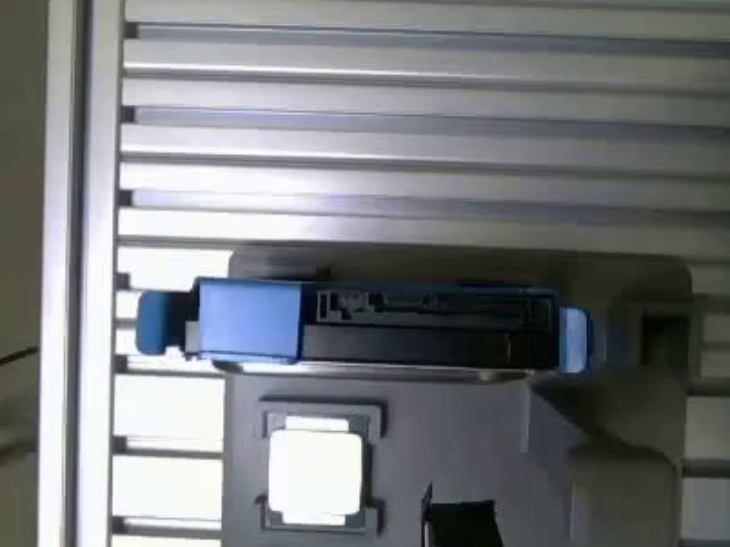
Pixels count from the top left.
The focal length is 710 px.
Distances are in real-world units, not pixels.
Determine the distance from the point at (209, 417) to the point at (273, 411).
Straight line: 3.9 centimeters.
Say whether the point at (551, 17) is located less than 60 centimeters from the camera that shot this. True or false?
true
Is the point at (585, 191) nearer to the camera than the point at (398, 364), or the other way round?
The point at (398, 364) is nearer the lens.
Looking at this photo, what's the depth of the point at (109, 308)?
About 34.8 centimeters from the camera.
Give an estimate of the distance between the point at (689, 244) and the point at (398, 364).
About 20.6 centimeters.
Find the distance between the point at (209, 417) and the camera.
It's 34.4 centimeters away.
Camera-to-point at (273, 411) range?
About 32.4 centimeters from the camera.
